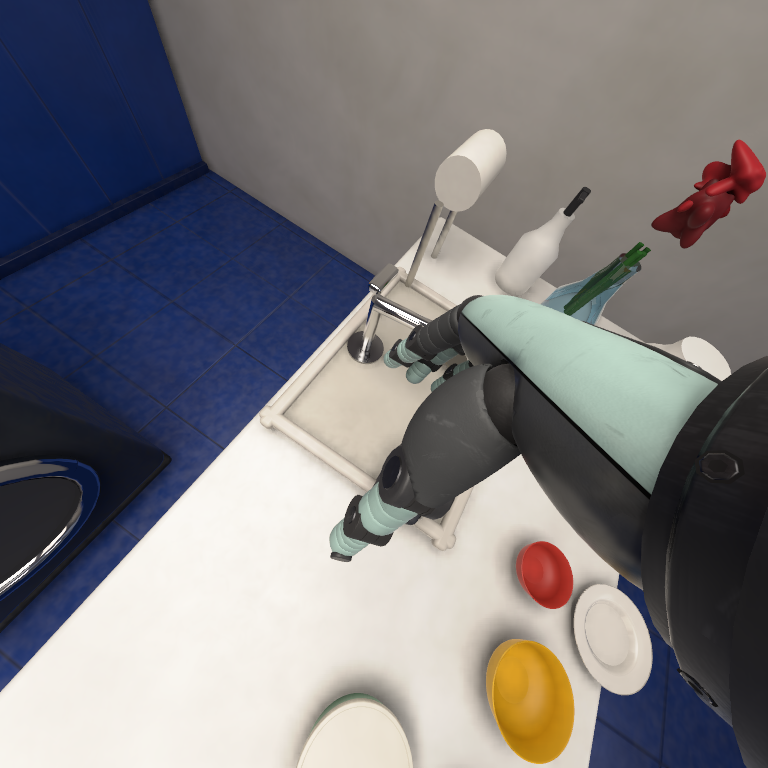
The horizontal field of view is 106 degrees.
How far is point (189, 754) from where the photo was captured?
0.404 m

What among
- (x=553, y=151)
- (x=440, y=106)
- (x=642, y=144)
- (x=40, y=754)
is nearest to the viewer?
(x=40, y=754)

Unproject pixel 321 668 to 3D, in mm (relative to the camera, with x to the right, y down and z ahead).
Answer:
(-102, 466, 468)

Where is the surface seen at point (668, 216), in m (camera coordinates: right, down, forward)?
(0.500, -0.294, 0.502)

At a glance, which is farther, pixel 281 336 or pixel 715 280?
pixel 281 336

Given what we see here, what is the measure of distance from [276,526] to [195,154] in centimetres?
257.2

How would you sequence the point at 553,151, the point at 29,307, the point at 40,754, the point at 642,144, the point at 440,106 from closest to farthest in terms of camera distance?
the point at 40,754 < the point at 642,144 < the point at 553,151 < the point at 440,106 < the point at 29,307

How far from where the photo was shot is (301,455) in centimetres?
59.2

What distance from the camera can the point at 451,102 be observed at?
1082mm

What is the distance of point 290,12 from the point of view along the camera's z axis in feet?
3.739

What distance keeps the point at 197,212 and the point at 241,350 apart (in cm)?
110.8

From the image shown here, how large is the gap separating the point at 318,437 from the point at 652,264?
142.8 centimetres

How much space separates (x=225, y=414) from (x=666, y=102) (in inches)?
77.78

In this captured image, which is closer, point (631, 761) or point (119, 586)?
point (119, 586)

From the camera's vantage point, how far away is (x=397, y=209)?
1527 mm

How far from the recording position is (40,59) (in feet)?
4.014

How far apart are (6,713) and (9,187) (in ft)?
6.893

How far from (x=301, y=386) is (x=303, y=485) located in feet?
0.667

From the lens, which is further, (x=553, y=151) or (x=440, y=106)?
(x=440, y=106)

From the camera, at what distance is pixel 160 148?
1.769 meters

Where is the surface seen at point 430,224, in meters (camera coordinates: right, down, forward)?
(0.103, -0.353, 0.631)

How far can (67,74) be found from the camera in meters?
1.307

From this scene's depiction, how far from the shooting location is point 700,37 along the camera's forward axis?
72.8 centimetres
